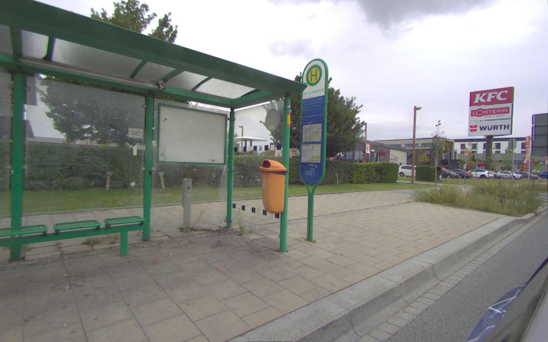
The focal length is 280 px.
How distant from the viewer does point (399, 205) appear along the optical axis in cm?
900

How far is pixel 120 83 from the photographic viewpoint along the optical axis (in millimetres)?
4010

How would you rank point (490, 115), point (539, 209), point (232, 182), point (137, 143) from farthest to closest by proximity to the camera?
point (490, 115) > point (539, 209) > point (232, 182) > point (137, 143)

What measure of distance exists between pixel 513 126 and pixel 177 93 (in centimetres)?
8126

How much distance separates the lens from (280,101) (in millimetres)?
4265

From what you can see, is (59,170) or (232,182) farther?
(59,170)

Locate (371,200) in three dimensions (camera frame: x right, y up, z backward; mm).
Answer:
(3563, -1104, -9984)

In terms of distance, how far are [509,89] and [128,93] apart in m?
83.3

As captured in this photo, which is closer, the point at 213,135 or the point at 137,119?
the point at 137,119

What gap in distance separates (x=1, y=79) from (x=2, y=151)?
6.30 m

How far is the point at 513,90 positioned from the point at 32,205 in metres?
84.4

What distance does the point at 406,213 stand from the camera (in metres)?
7.60

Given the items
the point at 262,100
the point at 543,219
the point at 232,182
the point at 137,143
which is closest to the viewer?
the point at 137,143

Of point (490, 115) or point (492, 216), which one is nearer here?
point (492, 216)

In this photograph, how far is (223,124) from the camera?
5220mm

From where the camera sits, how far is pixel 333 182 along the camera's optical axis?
17.0 m

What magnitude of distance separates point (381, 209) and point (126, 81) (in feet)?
22.9

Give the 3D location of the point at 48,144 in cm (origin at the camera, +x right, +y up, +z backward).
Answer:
(-669, 67, -856)

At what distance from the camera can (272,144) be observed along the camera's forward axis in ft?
14.6

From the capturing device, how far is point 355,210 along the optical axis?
25.3ft

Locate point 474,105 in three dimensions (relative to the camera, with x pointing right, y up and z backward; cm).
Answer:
(4916, 1442, -6832)

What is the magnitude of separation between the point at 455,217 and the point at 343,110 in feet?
27.8

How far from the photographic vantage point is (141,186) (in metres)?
10.3
